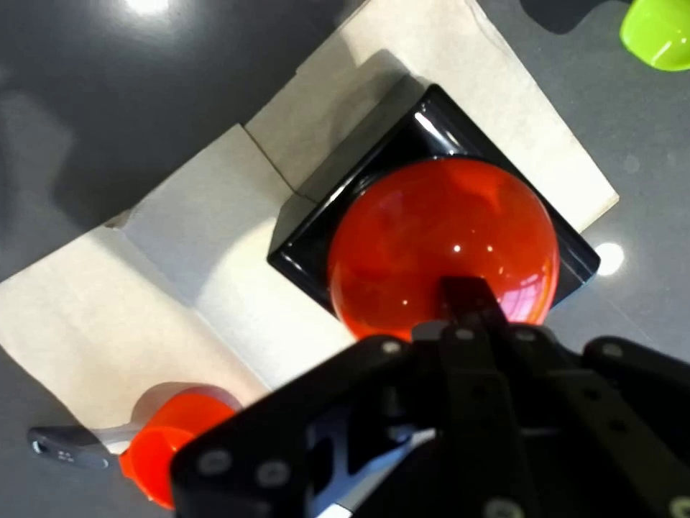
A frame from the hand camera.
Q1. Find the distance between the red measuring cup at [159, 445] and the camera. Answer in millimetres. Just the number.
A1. 302

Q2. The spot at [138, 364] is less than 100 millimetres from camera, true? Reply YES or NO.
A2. NO

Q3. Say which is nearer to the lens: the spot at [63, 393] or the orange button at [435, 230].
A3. orange button at [435, 230]

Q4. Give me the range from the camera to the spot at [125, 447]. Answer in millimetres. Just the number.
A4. 335

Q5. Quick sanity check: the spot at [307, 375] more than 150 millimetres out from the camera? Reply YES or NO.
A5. NO

